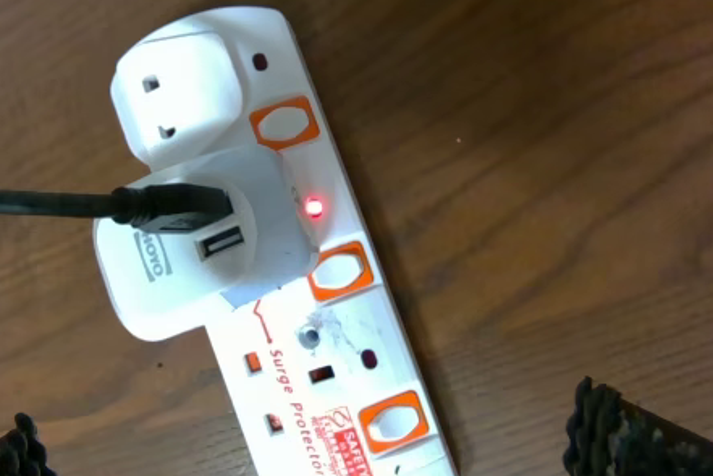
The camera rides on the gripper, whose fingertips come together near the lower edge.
In the photo, the white adapter at pixel [215, 96] is found to the left of the gripper.
The remaining forward travel before the fingers are even with the white adapter at pixel [215, 96] is 0.116m.
In the tool frame, the up-or-down offset from the tool line to the white adapter at pixel [215, 96] is 0.049m up.
